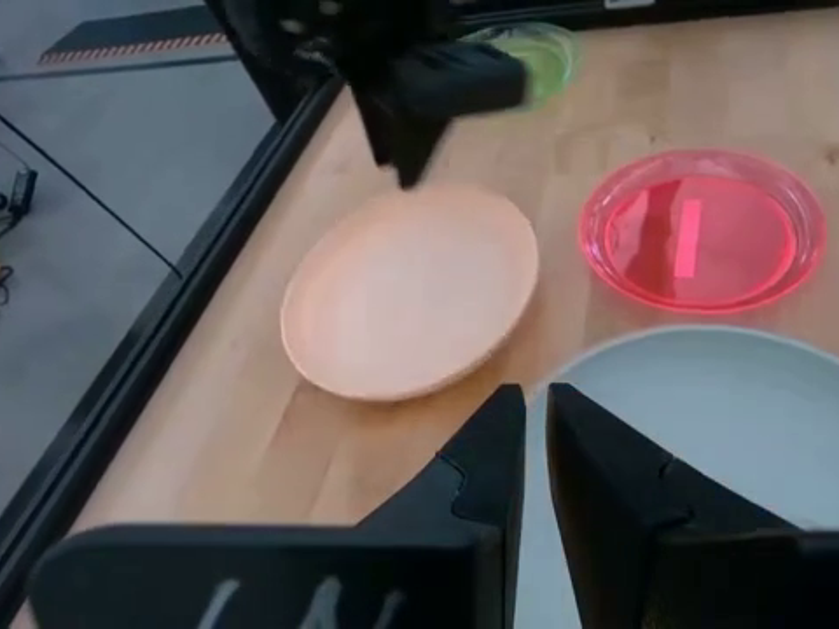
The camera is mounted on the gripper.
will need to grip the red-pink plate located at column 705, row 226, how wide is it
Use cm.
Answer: ~15.9cm.
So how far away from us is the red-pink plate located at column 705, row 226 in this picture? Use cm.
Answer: ~39.0cm.
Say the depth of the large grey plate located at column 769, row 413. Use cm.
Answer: ~28.9cm.
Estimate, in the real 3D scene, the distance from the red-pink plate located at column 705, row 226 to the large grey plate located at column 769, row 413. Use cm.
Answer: ~15.1cm.
